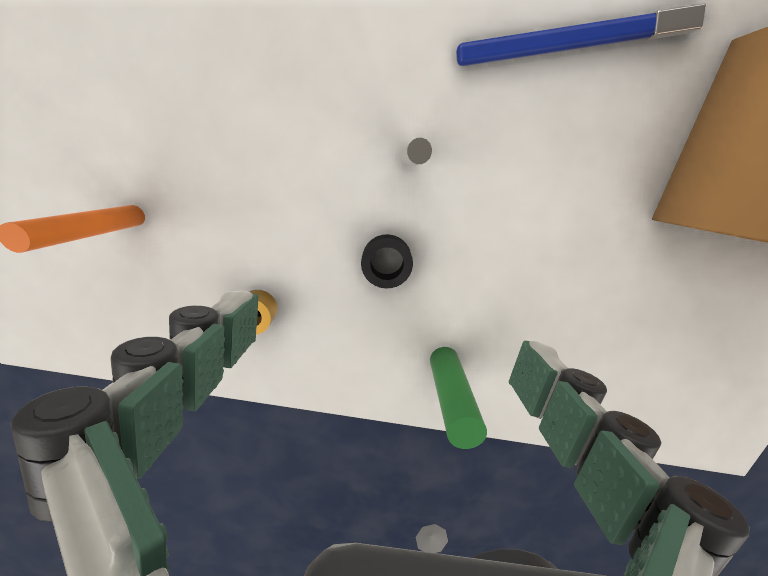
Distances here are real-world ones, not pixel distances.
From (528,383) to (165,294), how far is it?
285mm

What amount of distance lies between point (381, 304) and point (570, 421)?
0.188 m

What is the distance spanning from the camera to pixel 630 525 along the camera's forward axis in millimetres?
85

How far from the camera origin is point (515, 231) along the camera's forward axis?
0.264 meters

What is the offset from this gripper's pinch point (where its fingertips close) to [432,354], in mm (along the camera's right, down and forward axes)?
(41, 36, 150)

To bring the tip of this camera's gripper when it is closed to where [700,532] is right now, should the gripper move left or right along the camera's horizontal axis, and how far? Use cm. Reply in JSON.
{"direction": "right", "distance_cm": 6.4}

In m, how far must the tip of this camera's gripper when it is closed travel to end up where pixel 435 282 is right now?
0.139

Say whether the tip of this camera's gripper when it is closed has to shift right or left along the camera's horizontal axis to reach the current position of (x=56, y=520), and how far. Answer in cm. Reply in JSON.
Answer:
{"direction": "left", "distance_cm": 5.8}

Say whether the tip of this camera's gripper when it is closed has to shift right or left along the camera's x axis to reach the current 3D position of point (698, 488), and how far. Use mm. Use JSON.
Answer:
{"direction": "right", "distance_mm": 73}

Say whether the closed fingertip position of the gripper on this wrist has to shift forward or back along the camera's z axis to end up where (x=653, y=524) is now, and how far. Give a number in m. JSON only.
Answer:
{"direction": "back", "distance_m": 0.072}

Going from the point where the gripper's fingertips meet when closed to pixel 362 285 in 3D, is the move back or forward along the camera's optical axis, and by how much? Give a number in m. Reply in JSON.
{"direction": "forward", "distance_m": 0.131}

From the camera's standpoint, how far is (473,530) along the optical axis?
38.1cm

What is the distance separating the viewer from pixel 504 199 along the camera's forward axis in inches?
10.06

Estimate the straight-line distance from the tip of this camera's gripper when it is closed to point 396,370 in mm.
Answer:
167

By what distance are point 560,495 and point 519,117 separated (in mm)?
380

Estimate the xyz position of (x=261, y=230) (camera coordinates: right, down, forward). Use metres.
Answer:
(-0.097, -0.045, 0.264)

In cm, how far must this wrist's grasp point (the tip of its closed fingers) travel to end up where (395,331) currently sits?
14.6

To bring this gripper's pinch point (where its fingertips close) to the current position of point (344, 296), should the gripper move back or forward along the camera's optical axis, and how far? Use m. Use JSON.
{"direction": "forward", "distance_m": 0.134}

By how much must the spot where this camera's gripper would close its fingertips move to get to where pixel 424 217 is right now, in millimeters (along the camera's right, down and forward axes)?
(29, -78, 112)

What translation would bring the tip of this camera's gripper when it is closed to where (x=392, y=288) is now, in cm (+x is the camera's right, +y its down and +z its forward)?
(0.5, -2.3, 13.2)
